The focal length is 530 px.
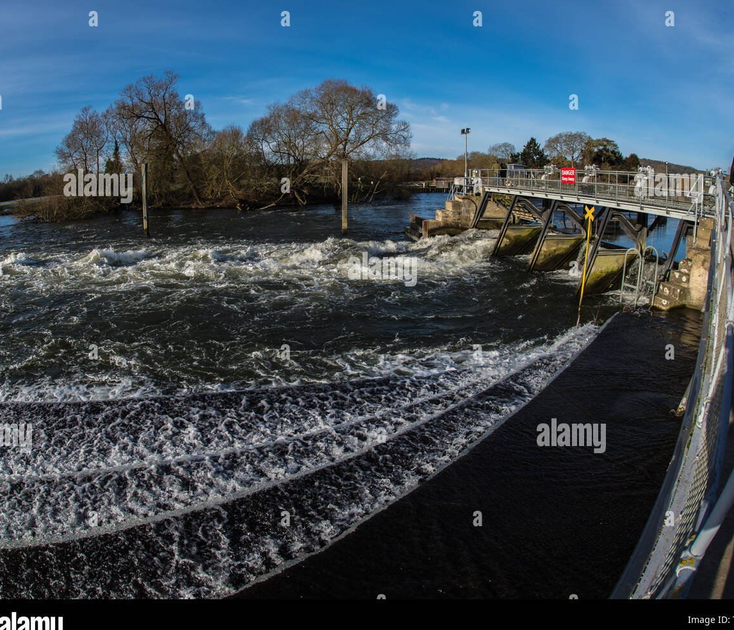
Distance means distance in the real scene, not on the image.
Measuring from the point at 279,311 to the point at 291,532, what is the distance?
10161mm

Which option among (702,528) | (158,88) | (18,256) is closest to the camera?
(702,528)

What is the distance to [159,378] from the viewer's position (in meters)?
10.6

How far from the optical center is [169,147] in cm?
6106

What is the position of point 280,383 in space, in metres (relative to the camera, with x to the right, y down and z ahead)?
(-1.65, 1.31, 10.31)

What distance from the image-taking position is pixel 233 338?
13.1m

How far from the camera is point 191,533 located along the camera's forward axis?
6078 millimetres

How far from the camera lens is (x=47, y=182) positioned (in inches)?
1994

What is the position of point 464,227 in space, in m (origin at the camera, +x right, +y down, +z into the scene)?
(5.97, -5.32, 32.32)

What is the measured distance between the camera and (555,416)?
846cm

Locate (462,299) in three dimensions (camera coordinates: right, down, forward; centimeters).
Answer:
(312, -51, 1738)

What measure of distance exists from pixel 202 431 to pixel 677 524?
7.17 metres

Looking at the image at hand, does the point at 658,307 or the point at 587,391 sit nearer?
the point at 587,391

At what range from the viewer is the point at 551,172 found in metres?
25.0

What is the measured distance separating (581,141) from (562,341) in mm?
70432

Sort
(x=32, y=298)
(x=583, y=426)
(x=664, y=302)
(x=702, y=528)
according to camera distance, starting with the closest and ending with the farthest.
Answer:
(x=702, y=528) → (x=583, y=426) → (x=664, y=302) → (x=32, y=298)

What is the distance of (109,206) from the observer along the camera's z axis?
55340 millimetres

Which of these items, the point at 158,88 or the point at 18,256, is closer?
the point at 18,256

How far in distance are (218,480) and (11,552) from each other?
2.26 m

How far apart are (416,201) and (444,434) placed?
6527 centimetres

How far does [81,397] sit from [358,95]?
60.7 metres
